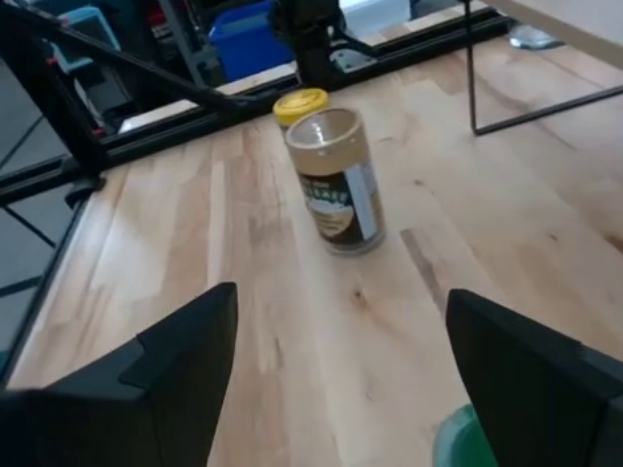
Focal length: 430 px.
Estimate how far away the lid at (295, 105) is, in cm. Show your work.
Physical span ~ 4.8 cm
Opposite edges: (275, 116), (325, 91)
Apparent span = sqrt((325 - 275)**2 + (116 - 91)**2) = 56 px
Distance from the camera = focal length * physical span / apparent span = 430 * 4.8 / 56 = 36.9 cm
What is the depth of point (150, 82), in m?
0.597
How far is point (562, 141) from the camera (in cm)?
40.3
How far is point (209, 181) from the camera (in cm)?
53.7
